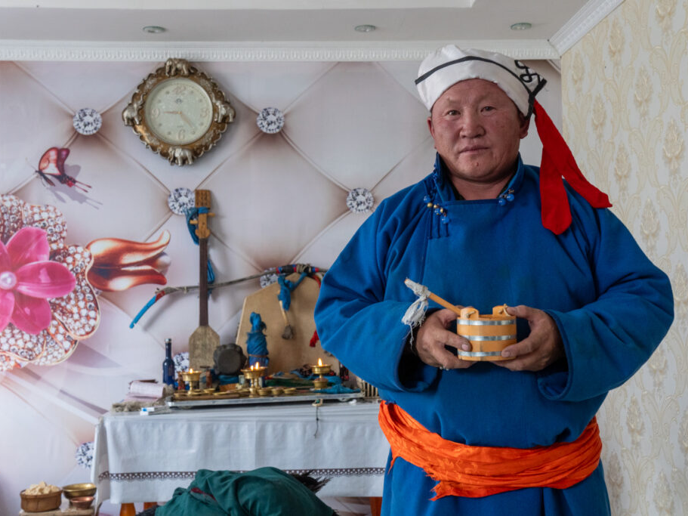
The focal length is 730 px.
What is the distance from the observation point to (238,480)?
1.48 meters

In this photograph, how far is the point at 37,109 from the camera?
11.7 ft

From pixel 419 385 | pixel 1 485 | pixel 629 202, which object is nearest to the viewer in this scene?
pixel 419 385

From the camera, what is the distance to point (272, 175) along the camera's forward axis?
3638 millimetres

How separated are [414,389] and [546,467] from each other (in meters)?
0.26

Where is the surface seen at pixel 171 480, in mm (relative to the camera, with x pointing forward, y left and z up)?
(2813, 663, -855)

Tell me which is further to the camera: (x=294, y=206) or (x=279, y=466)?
(x=294, y=206)

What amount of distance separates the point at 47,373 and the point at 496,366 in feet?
9.41

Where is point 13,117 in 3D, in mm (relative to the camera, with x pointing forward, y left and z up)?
(3577, 1613, 686)

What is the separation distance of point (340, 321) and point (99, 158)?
259cm

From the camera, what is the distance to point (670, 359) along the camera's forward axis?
254 centimetres

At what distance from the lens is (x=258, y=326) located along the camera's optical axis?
3.37 meters

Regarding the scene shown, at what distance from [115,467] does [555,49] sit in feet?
9.20

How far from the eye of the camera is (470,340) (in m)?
1.15

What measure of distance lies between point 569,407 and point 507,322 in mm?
225

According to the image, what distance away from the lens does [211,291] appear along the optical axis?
142 inches

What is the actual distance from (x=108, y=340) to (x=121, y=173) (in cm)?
82

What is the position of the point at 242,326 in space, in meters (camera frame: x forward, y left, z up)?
(3.50, 0.49, -0.33)

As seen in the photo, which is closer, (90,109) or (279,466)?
(279,466)

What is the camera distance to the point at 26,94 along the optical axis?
11.7 feet

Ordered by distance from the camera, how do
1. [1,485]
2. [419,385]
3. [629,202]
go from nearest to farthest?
[419,385] → [629,202] → [1,485]

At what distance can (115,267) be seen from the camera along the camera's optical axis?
3578mm

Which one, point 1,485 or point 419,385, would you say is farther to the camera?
point 1,485
